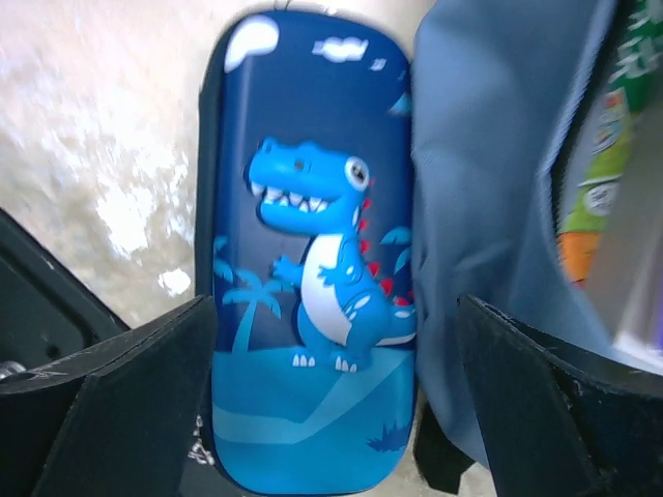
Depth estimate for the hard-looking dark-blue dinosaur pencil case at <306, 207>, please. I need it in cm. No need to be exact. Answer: 17
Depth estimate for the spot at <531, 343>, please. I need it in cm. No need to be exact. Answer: 10
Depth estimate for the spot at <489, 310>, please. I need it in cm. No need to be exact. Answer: 12
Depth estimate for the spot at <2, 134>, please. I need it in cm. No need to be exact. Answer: 20
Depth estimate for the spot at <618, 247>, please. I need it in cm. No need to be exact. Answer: 15
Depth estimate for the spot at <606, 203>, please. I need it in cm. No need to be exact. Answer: 16
